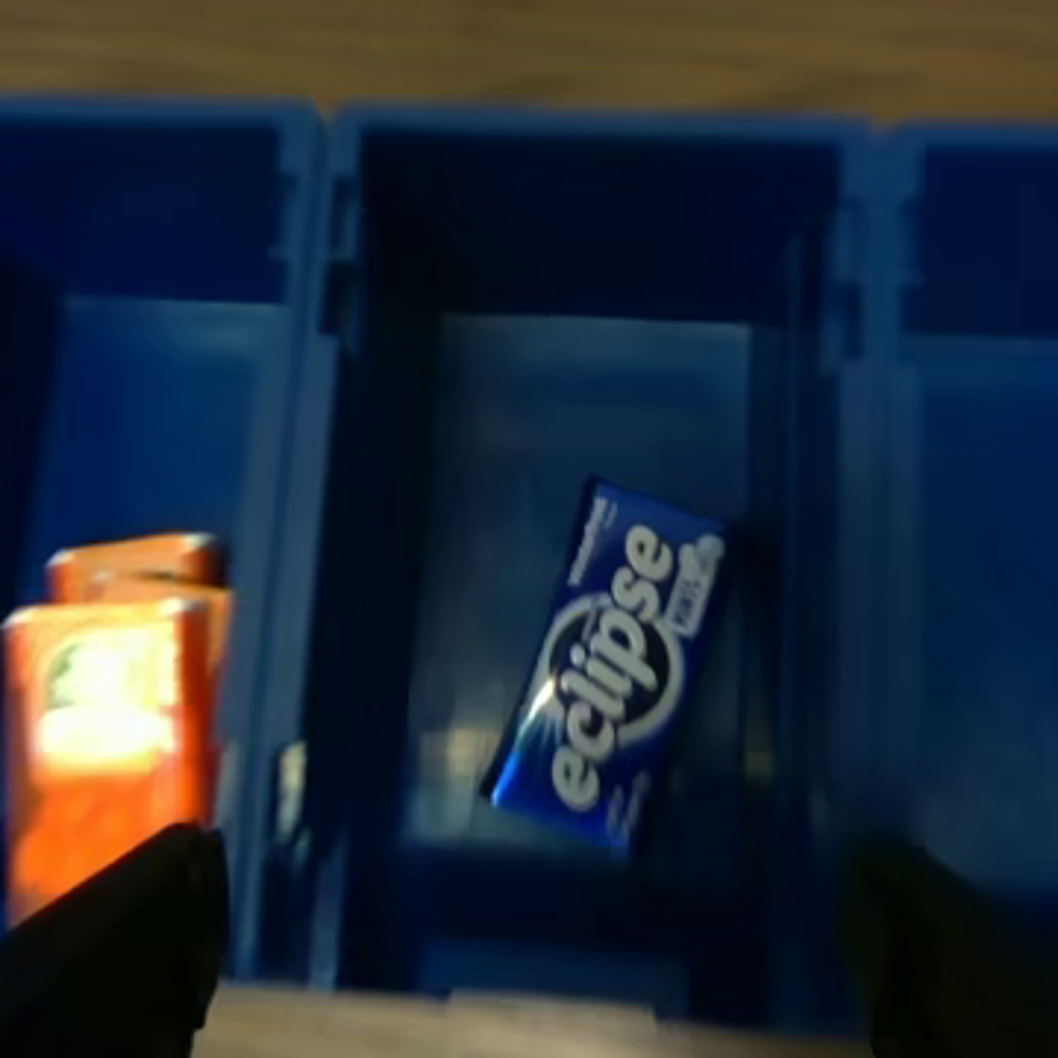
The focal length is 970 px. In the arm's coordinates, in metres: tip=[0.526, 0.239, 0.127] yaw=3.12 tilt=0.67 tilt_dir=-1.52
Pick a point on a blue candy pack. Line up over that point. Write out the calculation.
Blue candy pack: at (609, 706)
Where the gripper would land: (577, 767)
Error right in the picture: about 0.007 m
Error up in the picture: about 0.013 m
Picture right, in the arm's axes = (cos(yaw), sin(yaw)) = (cos(3.12), sin(3.12)) = (-1.000, 0.022)
Picture up, in the arm's axes = (-sin(yaw), cos(yaw)) = (-0.022, -1.000)
Move = error right * picture right + error up * picture up = 0.007 * (-1.000, 0.022) + 0.013 * (-0.022, -1.000) = (-0.007, -0.013) m
Target = tip + move = (0.526, 0.239) + (-0.007, -0.013) = (0.519, 0.226) m
Distance to move = sqrt((-0.007)^2 + (-0.013)^2) = 0.015 m
Lined up before moving (within 0.02 m)? 0.015 < 0.02, so yes
